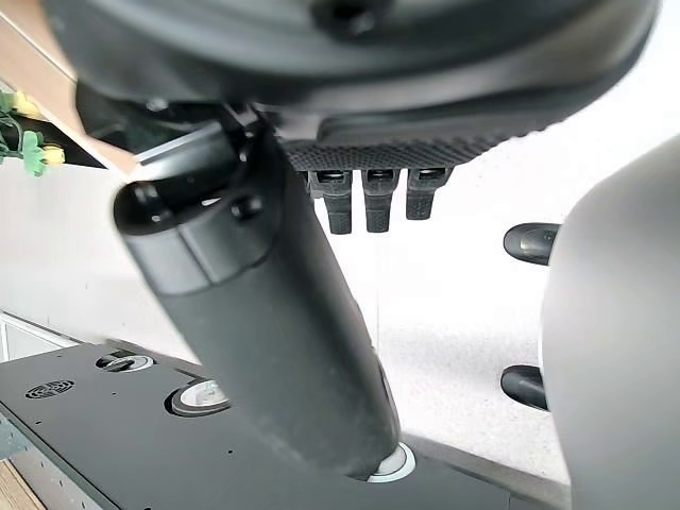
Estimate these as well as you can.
Nearer to camera: the point at <428, 240>, or the point at <333, 286>?
A: the point at <333, 286>
B: the point at <428, 240>
A: the point at <333, 286>
Not the pixel distance, the real one: how far is the point at <428, 240> from the point at <441, 341>?
A: 93.4cm
B: 42.8cm
C: 19.6cm
C: 19.6cm
From the camera's point of view, is the point at <633, 173> or the point at <429, 367> farther away?
A: the point at <633, 173>
B: the point at <429, 367>
B: the point at <429, 367>
Where along the depth axis is the point at <469, 355>, counting from the camera?
A: 59.1cm
B: 527.3cm
C: 254.2cm
D: 122.5cm
A: 59.1cm
At what distance from the camera does the point at <504, 108> appear?
A: 11.0cm
B: 5.4cm
C: 2.6cm
D: 1.3cm
B: 5.4cm
So how far away from us is the point at <441, 341> in this picture?
A: 41.4cm
B: 27.9cm
C: 61.4cm
D: 91.0cm
C: 61.4cm
